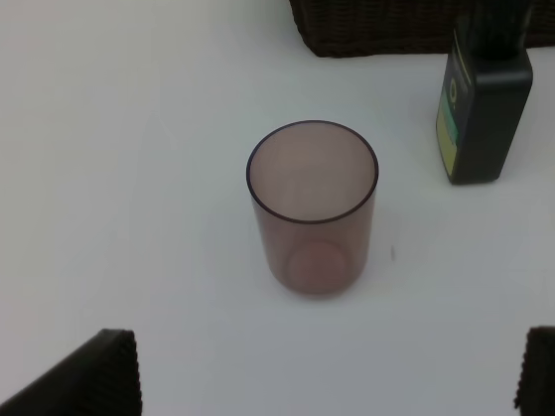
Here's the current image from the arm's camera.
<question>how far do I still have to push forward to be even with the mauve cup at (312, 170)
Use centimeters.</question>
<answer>23.9 centimeters</answer>
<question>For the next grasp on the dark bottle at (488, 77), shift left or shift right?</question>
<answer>right</answer>
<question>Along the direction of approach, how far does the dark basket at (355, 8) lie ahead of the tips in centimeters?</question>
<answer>39.1 centimeters</answer>
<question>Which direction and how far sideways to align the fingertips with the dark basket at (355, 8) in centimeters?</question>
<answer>3.1 centimeters right</answer>
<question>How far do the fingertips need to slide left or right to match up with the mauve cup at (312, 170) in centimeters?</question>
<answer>0.3 centimeters left</answer>
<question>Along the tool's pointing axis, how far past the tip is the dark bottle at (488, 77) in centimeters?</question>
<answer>25.3 centimeters</answer>
